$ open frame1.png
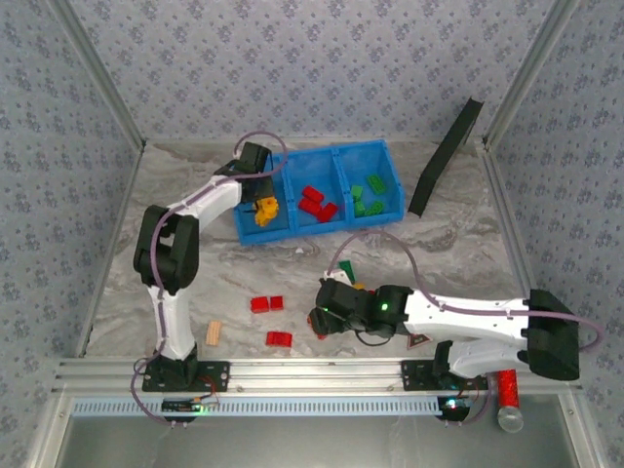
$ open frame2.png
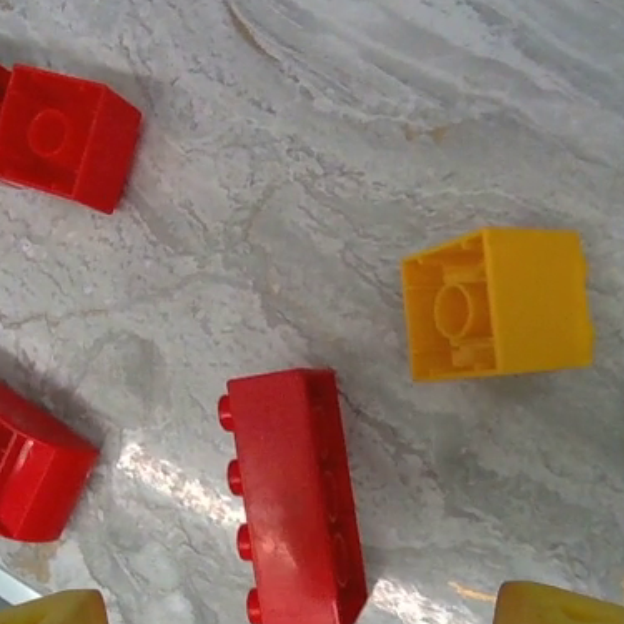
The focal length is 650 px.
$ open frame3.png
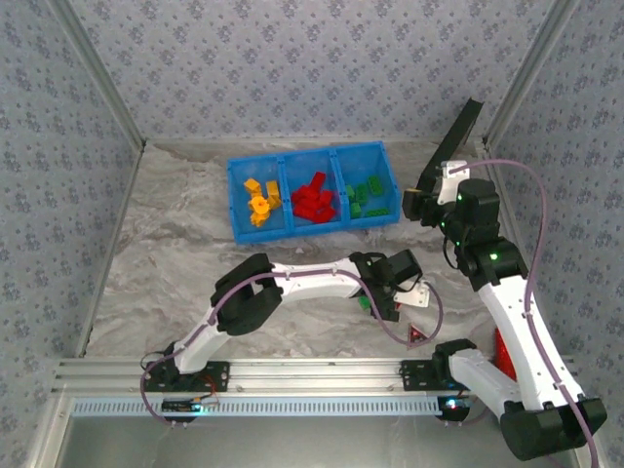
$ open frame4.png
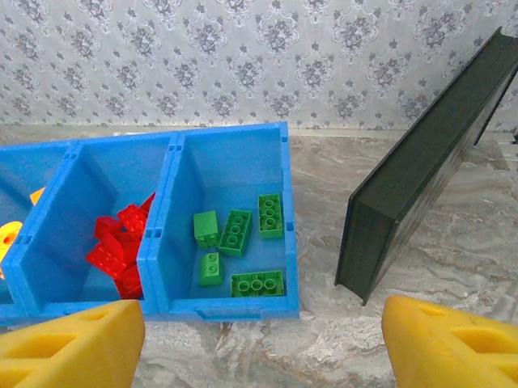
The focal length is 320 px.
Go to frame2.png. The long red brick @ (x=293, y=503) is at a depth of 15 centimeters.
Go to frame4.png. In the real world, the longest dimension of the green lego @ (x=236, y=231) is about 7 centimeters.
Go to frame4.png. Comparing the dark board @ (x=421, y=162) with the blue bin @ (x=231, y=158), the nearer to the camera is the dark board.
